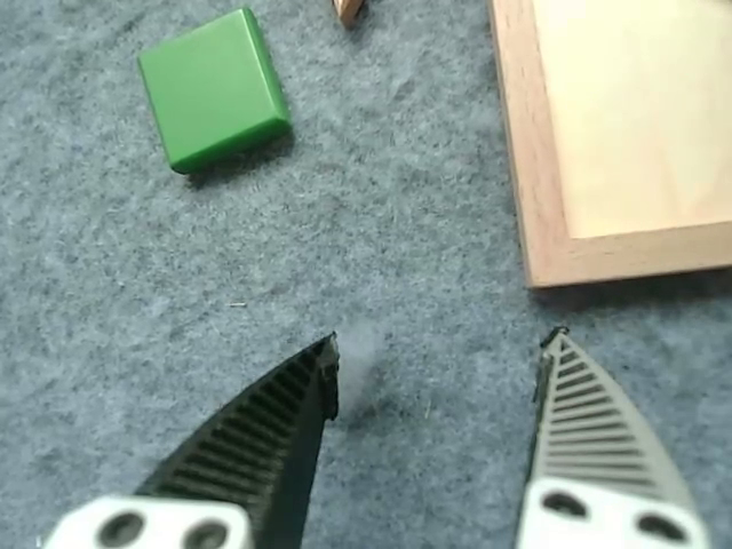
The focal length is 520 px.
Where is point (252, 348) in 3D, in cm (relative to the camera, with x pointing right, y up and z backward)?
(-3.1, -2.1, -14.2)

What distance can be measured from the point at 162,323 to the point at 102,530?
0.08 m

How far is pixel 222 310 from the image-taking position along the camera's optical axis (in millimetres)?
144

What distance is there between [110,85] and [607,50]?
140 mm

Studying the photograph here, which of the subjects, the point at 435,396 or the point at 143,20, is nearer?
the point at 435,396

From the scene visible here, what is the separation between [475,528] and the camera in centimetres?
12.7

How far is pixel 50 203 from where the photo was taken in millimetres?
158

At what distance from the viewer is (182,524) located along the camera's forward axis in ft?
0.24

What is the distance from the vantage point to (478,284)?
0.13 m

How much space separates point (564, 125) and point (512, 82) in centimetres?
1.7

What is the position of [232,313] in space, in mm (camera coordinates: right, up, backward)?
(-37, -11, -144)

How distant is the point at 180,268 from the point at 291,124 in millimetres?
51

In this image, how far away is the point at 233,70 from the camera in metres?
0.14

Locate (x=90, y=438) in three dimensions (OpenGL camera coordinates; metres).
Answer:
(-0.079, -0.048, -0.149)

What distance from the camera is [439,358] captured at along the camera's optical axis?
13.2 cm

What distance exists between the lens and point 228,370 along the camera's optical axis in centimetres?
14.3

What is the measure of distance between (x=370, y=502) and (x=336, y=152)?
3.65 inches

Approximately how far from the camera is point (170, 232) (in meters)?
0.15

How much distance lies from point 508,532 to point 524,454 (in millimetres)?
19

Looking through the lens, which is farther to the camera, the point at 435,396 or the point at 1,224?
the point at 1,224
